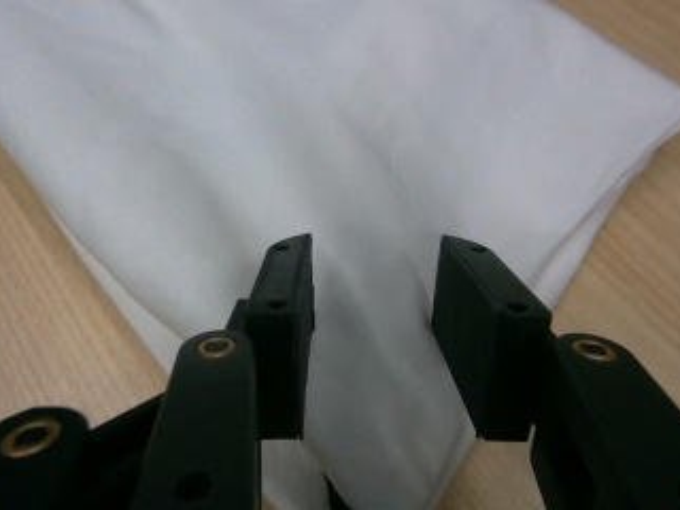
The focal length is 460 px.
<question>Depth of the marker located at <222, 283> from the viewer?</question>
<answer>not in frame</answer>
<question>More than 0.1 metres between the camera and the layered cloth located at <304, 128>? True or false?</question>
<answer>true</answer>
